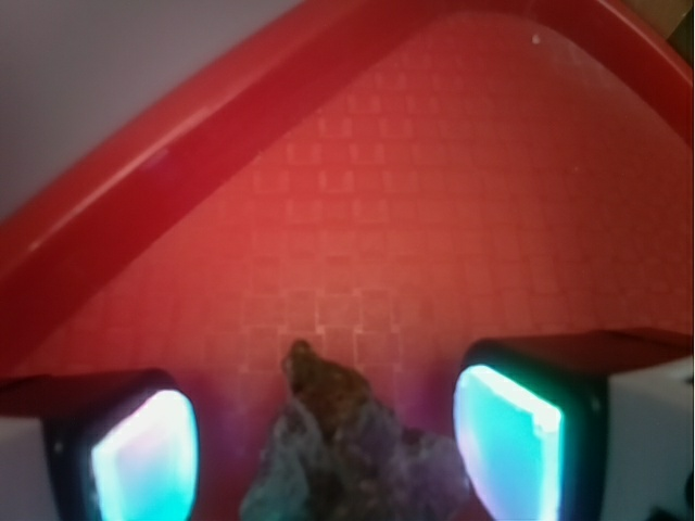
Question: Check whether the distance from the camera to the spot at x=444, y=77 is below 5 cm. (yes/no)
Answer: no

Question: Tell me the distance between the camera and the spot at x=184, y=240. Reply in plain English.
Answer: That's 8.4 cm.

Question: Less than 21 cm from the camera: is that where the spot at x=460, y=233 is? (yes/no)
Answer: yes

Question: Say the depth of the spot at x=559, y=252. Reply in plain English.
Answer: Maybe 8.7 cm.

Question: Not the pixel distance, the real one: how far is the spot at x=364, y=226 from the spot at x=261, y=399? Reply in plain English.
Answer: It comes to 4.6 cm.

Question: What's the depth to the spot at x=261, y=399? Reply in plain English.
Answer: Its depth is about 7.5 cm.

